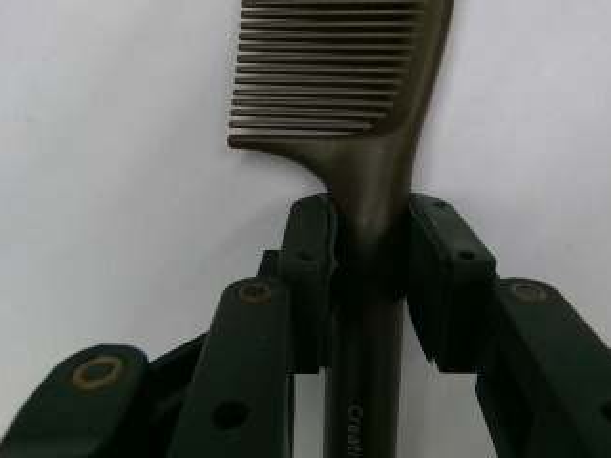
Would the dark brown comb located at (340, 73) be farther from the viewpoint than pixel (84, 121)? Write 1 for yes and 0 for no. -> 0
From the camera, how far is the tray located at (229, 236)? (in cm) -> I can't spot any tray.
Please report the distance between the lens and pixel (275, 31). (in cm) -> The scene depth at pixel (275, 31) is 9 cm.
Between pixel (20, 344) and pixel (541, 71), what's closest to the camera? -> In the depth comparison of pixel (20, 344) and pixel (541, 71), the closer one is pixel (541, 71).
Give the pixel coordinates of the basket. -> The camera can't see the basket from here.
